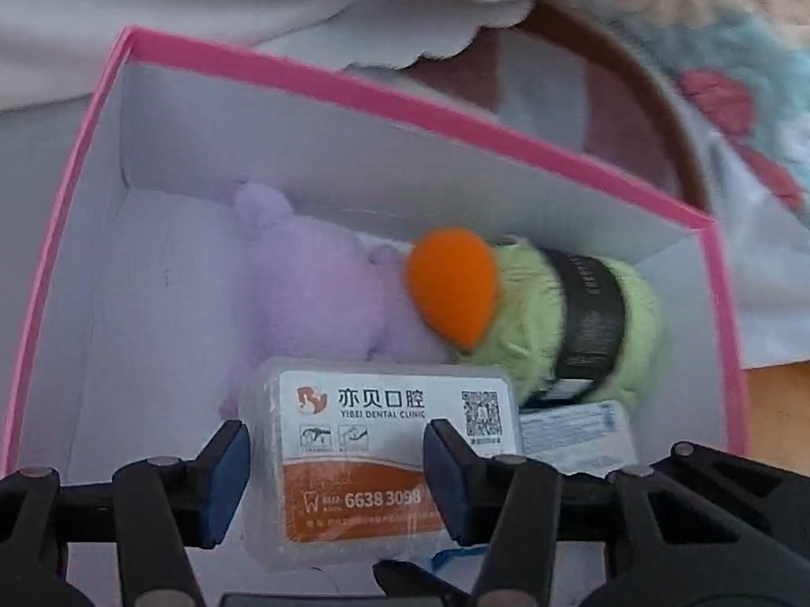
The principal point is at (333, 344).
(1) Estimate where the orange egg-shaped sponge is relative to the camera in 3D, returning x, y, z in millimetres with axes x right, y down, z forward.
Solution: (50, -8, 239)
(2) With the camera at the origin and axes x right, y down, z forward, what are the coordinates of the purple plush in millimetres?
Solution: (-8, -2, 241)
